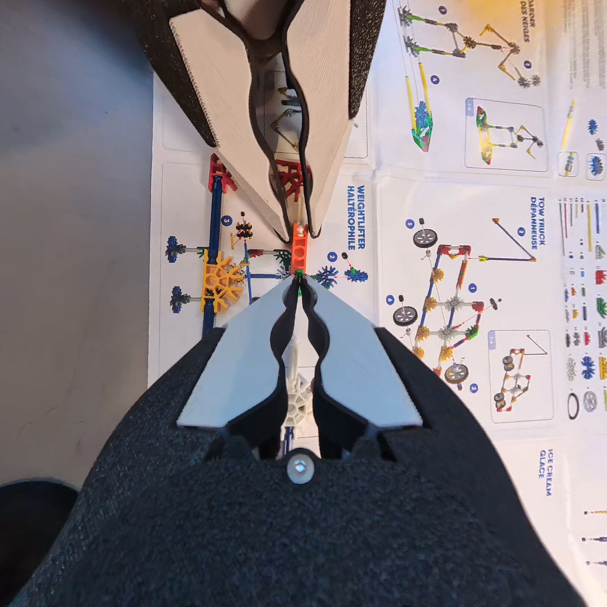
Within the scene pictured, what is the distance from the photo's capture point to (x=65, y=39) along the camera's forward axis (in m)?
0.152

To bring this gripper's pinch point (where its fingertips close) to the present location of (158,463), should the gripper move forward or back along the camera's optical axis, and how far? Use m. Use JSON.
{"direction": "back", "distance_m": 0.097}

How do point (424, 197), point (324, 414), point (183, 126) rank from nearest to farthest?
point (324, 414) < point (183, 126) < point (424, 197)

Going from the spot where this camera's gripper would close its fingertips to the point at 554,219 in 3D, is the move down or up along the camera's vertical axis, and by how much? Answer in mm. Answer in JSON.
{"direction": "up", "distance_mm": 50}

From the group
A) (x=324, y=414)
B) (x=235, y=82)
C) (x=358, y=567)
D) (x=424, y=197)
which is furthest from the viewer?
(x=424, y=197)

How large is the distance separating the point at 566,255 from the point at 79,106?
1.141 feet

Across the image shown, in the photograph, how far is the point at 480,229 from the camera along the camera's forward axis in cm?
18.7

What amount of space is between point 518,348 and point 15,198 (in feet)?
1.107

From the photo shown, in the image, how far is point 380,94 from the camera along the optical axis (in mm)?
180

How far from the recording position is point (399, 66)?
7.17 inches

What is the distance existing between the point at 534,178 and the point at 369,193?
0.133 meters

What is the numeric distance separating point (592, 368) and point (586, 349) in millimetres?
15

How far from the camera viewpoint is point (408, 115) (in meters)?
0.183

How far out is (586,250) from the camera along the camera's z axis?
198mm

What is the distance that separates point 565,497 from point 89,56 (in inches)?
17.04

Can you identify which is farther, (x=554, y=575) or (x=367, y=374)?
(x=367, y=374)

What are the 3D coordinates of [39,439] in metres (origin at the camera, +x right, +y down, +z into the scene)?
(-0.147, 0.076, 0.142)

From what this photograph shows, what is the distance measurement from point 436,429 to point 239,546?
4.9 cm

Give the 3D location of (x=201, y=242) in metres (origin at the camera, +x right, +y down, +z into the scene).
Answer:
(-0.064, -0.039, 0.160)

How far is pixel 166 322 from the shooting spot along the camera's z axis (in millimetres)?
155

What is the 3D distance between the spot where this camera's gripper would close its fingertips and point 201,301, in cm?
6.4

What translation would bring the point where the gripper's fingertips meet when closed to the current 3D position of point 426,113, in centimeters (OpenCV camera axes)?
(8.9, -12.3, 3.2)

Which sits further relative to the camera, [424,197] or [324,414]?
[424,197]

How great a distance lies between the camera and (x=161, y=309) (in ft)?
0.508

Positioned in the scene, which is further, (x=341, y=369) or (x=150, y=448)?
(x=341, y=369)

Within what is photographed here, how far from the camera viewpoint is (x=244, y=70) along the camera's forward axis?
0.333 feet

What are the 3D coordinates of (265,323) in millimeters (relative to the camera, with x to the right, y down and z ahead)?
(-14, 8, 97)
